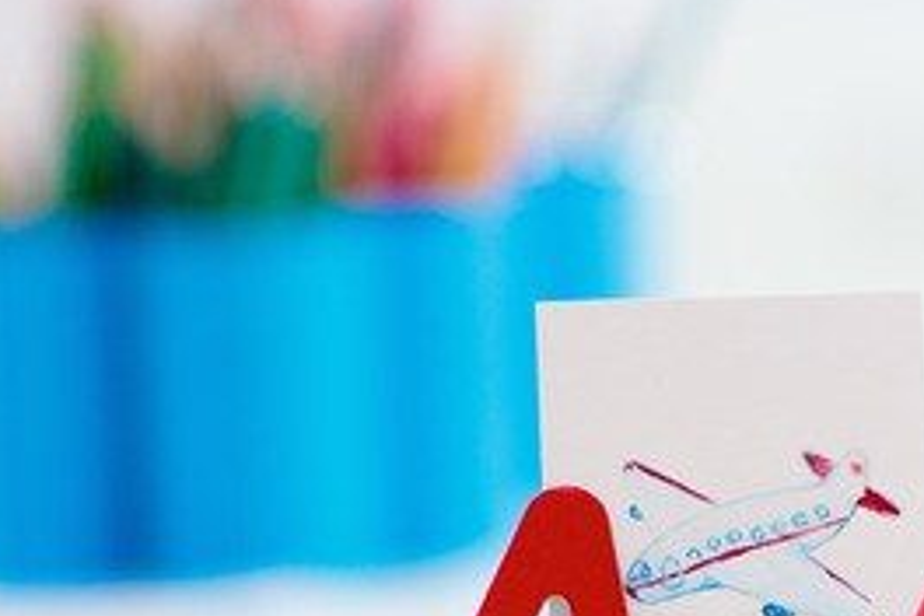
In camera coordinates, the blue pencil cup at pixel (264, 379) has a depth of 109.5 centimetres.
